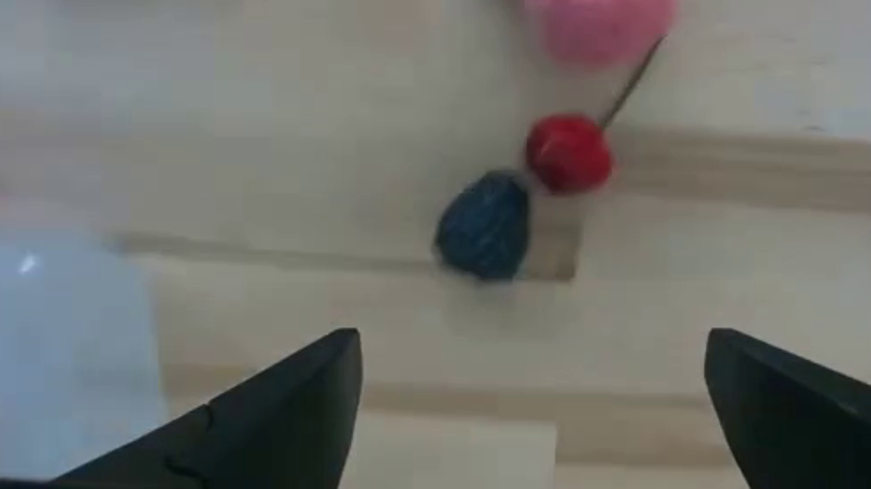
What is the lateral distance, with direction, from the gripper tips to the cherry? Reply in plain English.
The left/right displacement of the cherry relative to the tool tip is 0.6 centimeters right.
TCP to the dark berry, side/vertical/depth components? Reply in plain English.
The TCP reaches the dark berry after a tool-frame translation of 1.4 centimeters left, 1.4 centimeters up and 3.7 centimeters forward.
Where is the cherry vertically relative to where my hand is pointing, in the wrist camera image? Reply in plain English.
Aligning the fingers with the cherry, as seen in the wrist camera, takes a vertical move of 3.2 centimeters up.
